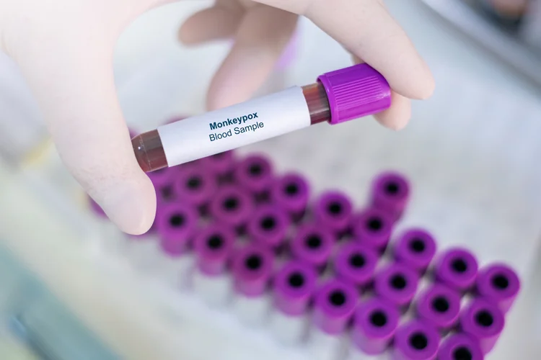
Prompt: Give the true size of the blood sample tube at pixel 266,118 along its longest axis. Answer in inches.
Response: 3.1

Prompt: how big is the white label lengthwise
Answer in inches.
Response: 1.8

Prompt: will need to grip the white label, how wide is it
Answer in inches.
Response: 0.5

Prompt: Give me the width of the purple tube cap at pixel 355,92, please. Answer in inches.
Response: 0.7

